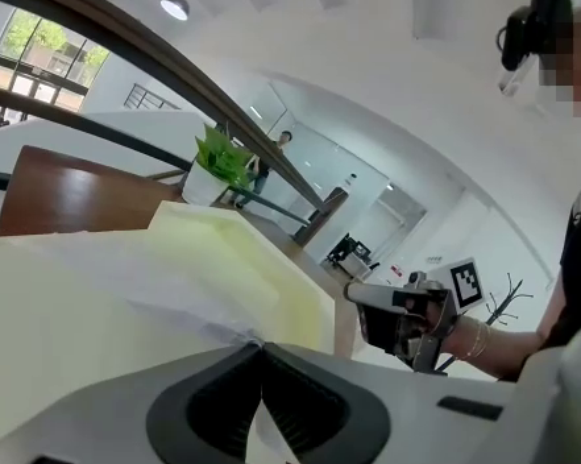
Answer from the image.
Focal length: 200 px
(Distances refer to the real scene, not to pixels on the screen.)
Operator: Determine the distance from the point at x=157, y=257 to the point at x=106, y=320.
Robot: 123 mm
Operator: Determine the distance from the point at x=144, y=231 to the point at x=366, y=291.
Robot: 328 mm
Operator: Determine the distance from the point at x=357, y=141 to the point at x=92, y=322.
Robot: 4287 mm
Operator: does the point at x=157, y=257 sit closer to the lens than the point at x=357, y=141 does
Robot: yes
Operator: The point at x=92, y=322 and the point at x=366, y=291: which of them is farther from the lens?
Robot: the point at x=366, y=291
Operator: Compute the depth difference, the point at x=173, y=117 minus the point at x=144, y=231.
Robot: 1460 mm
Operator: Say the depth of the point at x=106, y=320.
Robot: 120 mm
